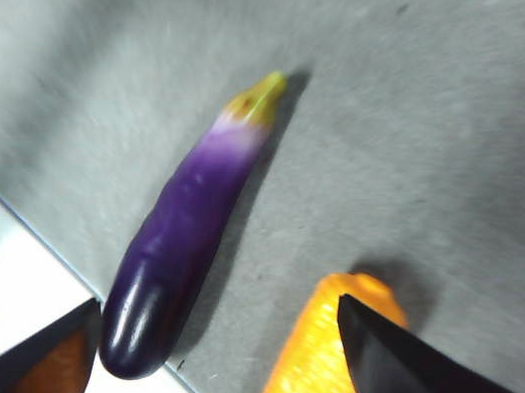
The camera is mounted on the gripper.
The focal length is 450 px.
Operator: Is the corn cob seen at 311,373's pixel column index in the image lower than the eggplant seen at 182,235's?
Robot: no
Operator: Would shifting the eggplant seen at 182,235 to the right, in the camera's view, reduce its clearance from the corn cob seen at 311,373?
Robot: yes
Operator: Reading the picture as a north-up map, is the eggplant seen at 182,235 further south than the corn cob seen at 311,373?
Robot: no
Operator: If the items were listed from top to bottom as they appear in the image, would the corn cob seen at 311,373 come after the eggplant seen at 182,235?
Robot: yes
